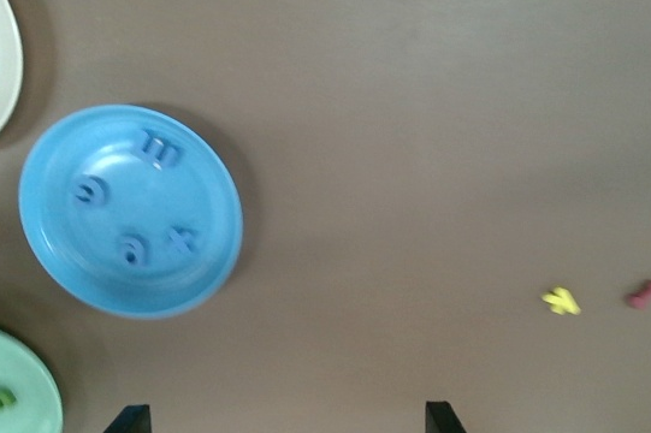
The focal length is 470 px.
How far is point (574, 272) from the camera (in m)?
0.472
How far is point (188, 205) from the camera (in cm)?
43.5
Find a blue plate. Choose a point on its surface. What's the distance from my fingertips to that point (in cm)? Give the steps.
Where the fingertips would meet: pixel (288, 412), depth ≈ 16.4 cm
Blue plate: pixel (130, 207), depth ≈ 43.5 cm
Ahead = object depth - fingertip depth = 43.5 - 16.4 = 27.1 cm
Right of the fingertips ≈ -16.6 cm
Down from the fingertips ≈ -9.3 cm
Distance = sqrt(ahead^2 + right^2 + down^2) = sqrt(27.1^2 + (-16.6)^2 + (-9.3)^2) = 33.1 cm
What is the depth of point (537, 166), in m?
0.436
